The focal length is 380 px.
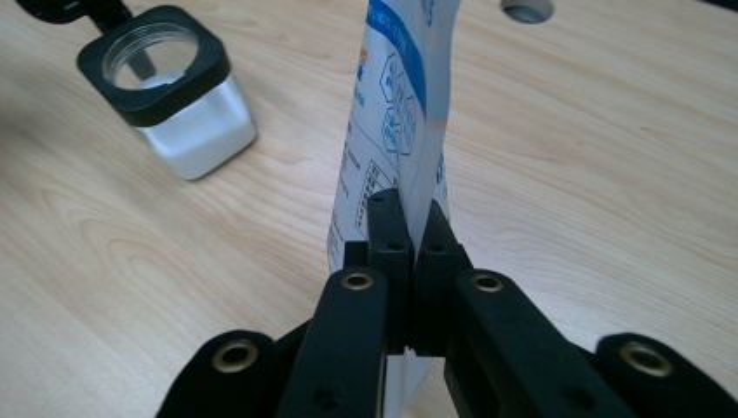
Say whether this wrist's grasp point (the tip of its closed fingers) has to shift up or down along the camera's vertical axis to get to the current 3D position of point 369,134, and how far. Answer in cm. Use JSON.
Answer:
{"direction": "up", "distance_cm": 3.1}

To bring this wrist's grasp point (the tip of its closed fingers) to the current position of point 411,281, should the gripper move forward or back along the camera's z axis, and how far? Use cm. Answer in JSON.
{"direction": "back", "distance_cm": 2.9}

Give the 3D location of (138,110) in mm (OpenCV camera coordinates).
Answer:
(-126, -54, 206)

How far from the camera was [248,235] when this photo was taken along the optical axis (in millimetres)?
259

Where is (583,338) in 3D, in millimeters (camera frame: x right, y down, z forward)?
(128, 77, 223)

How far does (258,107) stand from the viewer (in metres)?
0.309

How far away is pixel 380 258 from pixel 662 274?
9.63 inches

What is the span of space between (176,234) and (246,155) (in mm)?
75

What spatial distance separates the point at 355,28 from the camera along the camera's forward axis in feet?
1.139

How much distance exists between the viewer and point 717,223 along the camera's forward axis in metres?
0.252

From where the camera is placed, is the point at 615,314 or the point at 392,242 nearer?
the point at 392,242

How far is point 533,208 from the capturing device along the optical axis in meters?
0.261

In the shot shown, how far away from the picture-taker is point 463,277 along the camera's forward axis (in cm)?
7.5

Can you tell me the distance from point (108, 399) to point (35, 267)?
0.359ft

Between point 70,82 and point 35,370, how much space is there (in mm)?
240

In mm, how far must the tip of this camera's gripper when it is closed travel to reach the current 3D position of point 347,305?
49

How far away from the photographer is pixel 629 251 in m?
0.245

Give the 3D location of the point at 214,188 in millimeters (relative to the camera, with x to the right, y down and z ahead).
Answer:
(-112, -15, 276)

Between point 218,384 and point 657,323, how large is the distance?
0.263 metres

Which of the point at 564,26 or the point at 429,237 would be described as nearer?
the point at 429,237

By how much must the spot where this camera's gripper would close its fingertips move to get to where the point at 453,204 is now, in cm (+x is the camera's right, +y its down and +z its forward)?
(5.1, -0.9, 15.2)

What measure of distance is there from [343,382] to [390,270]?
33 millimetres

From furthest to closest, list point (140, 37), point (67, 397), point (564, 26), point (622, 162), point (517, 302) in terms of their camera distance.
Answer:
point (564, 26) → point (622, 162) → point (140, 37) → point (67, 397) → point (517, 302)

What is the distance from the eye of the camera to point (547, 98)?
304 mm

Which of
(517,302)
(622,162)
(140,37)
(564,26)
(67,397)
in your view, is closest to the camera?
(517,302)

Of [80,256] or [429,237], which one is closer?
[429,237]

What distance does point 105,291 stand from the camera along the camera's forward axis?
244 millimetres
